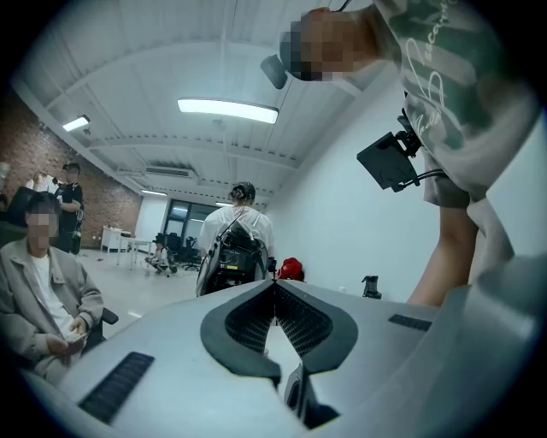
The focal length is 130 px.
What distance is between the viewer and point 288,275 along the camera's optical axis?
5.019 feet

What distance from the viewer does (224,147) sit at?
196.8 centimetres

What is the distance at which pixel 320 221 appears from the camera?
1411 millimetres

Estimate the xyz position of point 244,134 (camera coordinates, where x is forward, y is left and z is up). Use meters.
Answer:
(1.819, 0.473, 1.328)

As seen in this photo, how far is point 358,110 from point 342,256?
143.3 centimetres

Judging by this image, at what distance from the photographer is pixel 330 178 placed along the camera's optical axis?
1.329 m

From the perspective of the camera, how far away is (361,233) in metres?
0.923

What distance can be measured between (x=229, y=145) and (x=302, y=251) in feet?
6.868

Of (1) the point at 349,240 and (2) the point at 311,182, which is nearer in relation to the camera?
(1) the point at 349,240

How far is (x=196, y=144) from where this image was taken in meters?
1.858

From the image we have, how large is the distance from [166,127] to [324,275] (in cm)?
305.8

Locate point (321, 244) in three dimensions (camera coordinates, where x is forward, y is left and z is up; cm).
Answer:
(134.6, -52.3, -28.4)

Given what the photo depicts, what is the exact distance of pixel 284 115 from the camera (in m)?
1.516

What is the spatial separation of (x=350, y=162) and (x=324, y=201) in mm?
496

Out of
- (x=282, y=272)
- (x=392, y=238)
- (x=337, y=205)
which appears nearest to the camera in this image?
(x=392, y=238)

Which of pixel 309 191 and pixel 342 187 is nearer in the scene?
pixel 342 187

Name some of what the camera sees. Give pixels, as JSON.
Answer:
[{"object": "standing person", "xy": [255, 221]}]

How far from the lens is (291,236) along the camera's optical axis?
1.966m
